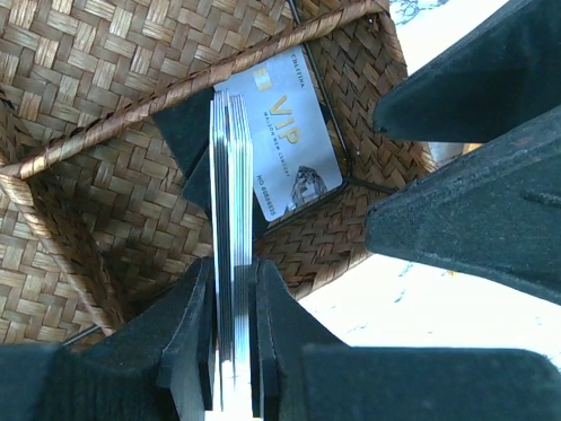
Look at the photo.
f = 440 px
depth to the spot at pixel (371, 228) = 10.7 cm
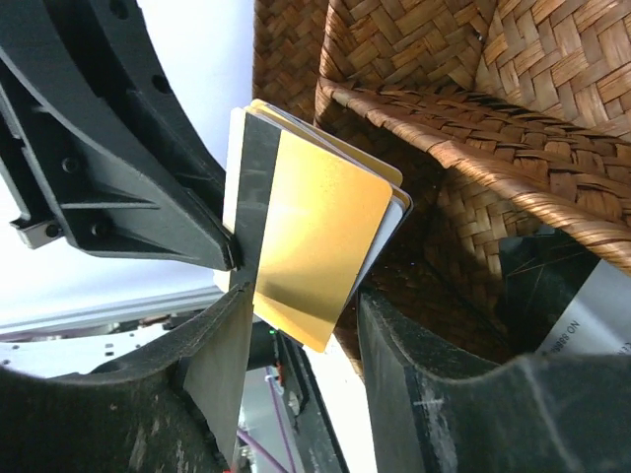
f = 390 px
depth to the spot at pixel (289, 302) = 14.5 cm
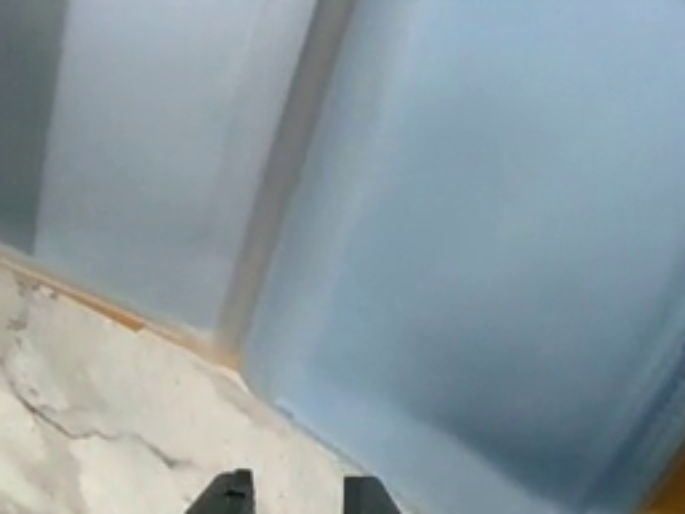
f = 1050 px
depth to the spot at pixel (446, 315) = 15.3 cm
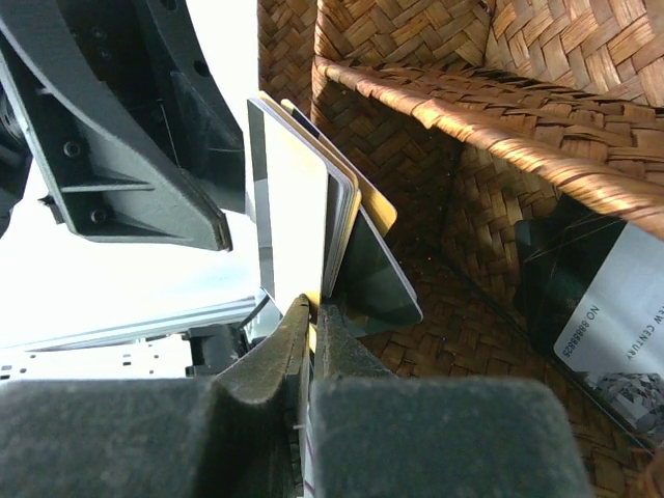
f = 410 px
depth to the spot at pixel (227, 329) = 50.1 cm
